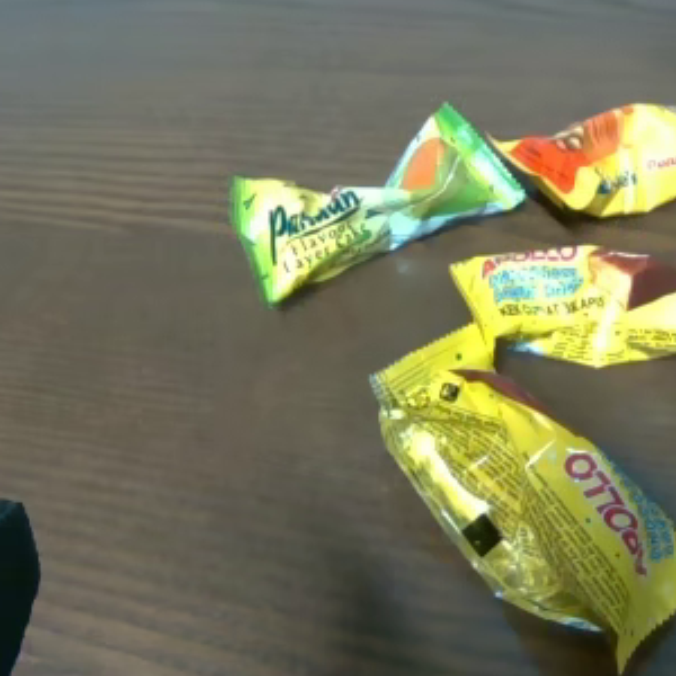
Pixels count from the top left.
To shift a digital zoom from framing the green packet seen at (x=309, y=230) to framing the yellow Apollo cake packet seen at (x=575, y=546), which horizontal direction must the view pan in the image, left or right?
Right

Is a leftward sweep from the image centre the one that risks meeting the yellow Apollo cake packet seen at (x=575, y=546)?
No

